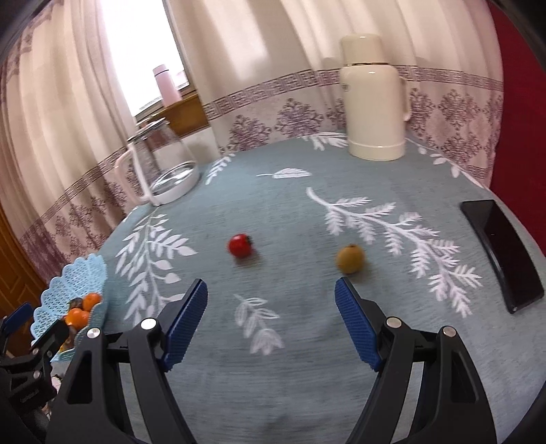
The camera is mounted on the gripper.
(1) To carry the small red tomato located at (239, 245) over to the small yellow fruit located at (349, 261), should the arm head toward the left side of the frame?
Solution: No.
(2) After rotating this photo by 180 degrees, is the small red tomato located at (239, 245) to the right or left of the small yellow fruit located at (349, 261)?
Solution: Right.
